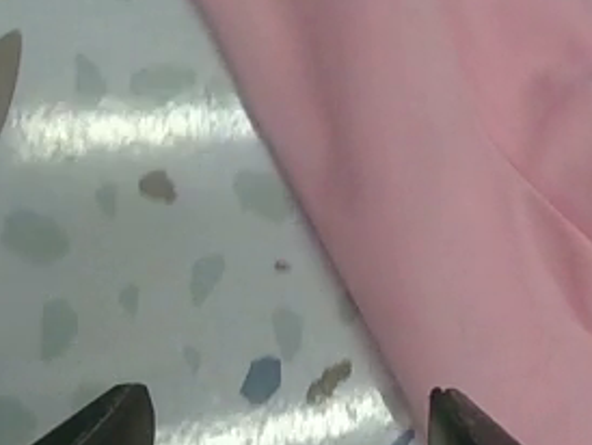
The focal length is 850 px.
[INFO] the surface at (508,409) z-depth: 27 centimeters
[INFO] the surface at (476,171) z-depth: 26 centimeters
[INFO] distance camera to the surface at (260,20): 24 centimeters
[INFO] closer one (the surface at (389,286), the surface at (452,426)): the surface at (452,426)
